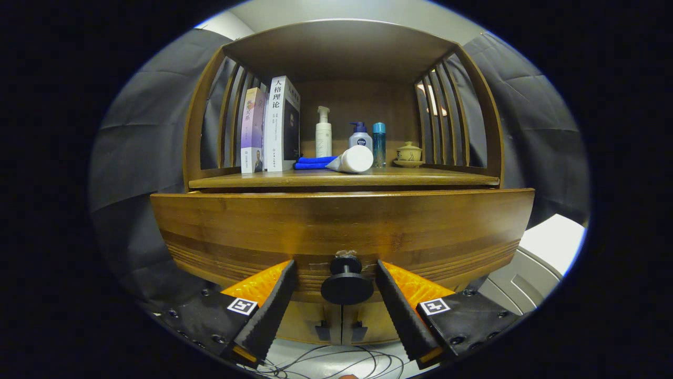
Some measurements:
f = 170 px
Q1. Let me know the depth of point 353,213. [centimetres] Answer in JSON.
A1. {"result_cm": 13.7}

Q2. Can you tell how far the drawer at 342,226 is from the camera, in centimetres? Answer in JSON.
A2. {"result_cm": 13.9}

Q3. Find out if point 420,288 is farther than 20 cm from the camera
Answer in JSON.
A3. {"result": false}

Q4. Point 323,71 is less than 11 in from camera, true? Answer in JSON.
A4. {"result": false}

